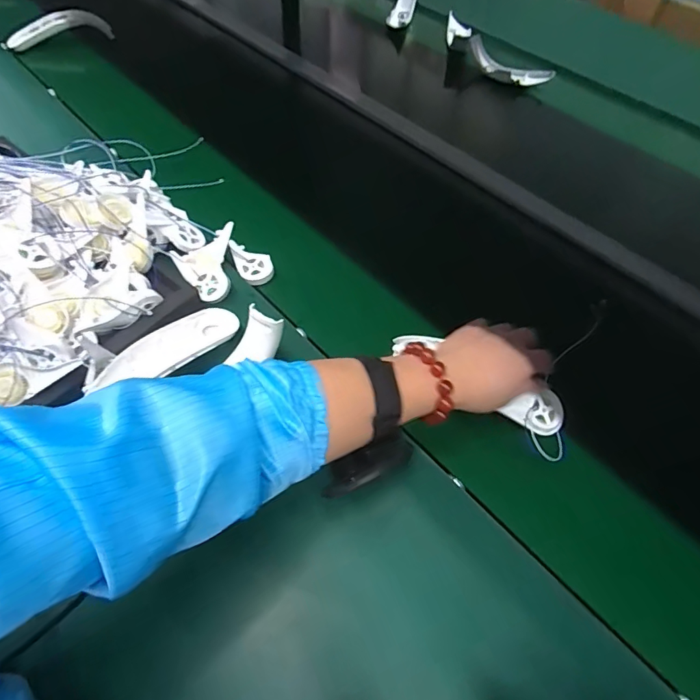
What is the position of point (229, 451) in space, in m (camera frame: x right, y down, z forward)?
(-0.071, 0.060, 0.269)

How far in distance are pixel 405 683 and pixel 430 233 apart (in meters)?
1.230

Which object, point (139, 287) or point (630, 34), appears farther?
point (630, 34)

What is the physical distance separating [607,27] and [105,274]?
5.066ft

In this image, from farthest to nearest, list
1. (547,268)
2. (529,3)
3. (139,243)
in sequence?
(529,3)
(547,268)
(139,243)

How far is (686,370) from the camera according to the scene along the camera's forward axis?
657 millimetres

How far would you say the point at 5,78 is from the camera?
2.897ft

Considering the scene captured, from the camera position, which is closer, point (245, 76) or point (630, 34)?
point (630, 34)

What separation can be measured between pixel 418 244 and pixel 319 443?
1181mm

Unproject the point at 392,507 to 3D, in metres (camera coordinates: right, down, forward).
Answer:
(0.041, 0.153, 0.444)

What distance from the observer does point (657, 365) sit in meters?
0.687

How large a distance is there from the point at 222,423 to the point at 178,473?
0.124 ft

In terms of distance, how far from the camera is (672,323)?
26.97 inches

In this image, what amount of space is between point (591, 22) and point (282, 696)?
68.10 inches

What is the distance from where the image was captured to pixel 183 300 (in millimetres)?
524

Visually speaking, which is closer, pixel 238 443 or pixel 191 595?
pixel 238 443

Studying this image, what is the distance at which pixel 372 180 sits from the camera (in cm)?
154.9

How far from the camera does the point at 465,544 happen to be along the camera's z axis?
0.415 meters

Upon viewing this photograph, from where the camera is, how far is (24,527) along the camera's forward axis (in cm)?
20.1

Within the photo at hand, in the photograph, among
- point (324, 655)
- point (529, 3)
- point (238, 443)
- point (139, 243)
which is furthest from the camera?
point (529, 3)

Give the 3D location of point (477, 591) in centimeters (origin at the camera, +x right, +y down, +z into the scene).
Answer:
(10.8, 20.5, 38.9)

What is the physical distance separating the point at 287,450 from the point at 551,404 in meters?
0.313

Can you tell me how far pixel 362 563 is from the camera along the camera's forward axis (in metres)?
0.419
